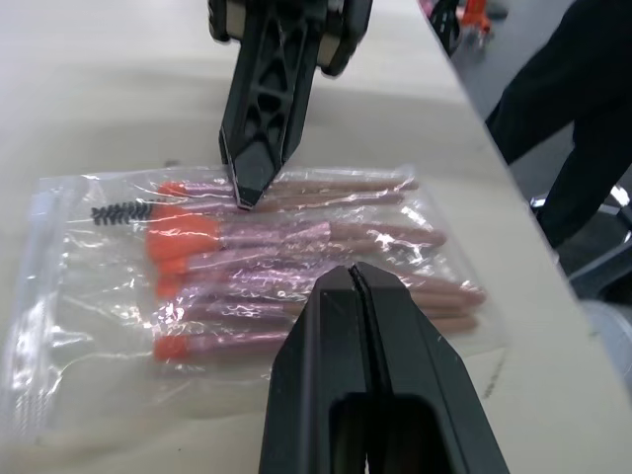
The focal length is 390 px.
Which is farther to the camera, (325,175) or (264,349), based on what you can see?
(325,175)

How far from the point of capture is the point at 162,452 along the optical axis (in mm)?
101

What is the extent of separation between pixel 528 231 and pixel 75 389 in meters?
0.178

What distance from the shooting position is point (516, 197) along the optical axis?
18.5 centimetres

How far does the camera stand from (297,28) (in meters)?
0.135

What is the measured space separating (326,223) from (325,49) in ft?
0.237

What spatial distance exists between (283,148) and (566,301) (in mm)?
119

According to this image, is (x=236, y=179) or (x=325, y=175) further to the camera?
(x=325, y=175)

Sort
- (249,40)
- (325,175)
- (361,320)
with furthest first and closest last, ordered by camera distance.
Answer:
(325,175), (249,40), (361,320)

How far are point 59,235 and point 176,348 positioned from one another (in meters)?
0.066

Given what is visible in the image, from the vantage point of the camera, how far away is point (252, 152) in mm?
132

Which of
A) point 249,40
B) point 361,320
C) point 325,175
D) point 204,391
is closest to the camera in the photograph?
point 361,320

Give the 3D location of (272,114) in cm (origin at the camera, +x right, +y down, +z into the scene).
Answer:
(-1.4, -4.1, 13.3)

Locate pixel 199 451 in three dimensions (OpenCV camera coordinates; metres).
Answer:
(-0.029, 0.057, 0.102)

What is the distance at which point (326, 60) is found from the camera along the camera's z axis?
0.530 feet

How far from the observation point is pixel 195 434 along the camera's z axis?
10.4cm

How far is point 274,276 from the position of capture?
0.416ft

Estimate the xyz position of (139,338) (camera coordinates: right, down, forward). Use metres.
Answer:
(-0.052, 0.031, 0.116)

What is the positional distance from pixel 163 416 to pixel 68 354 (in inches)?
1.37

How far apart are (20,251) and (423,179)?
0.547 ft

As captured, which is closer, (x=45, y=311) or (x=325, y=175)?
(x=45, y=311)

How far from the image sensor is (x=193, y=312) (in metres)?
0.115

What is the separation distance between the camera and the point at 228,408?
0.107 m
